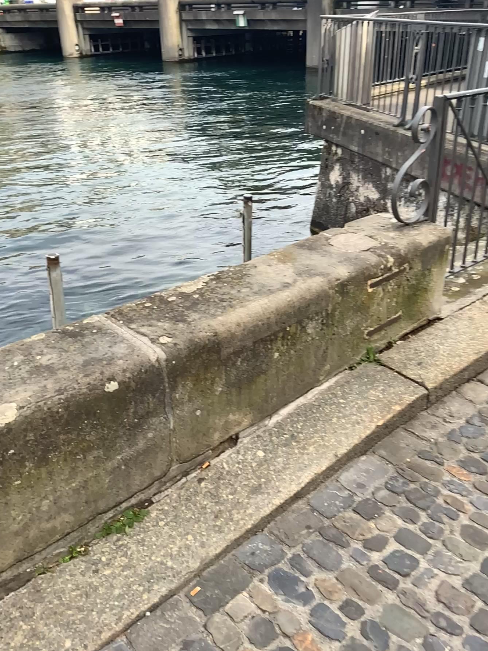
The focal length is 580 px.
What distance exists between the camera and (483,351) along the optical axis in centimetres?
265

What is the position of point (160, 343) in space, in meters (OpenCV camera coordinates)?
(-0.27, 0.06, 1.88)

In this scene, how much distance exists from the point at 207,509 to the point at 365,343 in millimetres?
1062

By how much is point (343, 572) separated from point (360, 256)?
4.38 feet

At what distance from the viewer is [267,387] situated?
88.2 inches

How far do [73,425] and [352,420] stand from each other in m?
1.12

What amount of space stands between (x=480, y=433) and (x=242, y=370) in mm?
995

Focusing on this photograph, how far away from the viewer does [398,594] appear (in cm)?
168

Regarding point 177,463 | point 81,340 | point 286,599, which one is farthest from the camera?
point 177,463

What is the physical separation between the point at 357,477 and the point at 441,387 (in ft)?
1.98

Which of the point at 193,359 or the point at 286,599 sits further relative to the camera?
the point at 193,359

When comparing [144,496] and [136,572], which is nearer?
[136,572]

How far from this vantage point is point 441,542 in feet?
6.01

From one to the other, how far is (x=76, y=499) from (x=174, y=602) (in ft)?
1.44

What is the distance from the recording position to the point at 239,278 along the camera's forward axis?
2.32m

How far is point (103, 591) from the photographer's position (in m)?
1.73

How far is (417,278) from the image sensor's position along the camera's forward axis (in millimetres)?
2589

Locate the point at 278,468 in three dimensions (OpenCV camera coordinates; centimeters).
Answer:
(12, 52, 211)

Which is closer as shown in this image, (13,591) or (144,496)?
(13,591)

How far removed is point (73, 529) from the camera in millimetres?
1832

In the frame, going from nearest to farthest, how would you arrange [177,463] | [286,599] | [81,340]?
[286,599] → [81,340] → [177,463]

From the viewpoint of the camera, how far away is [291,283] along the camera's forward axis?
7.49 feet

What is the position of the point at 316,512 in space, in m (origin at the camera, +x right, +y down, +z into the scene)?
(0.25, 0.64, 1.98)
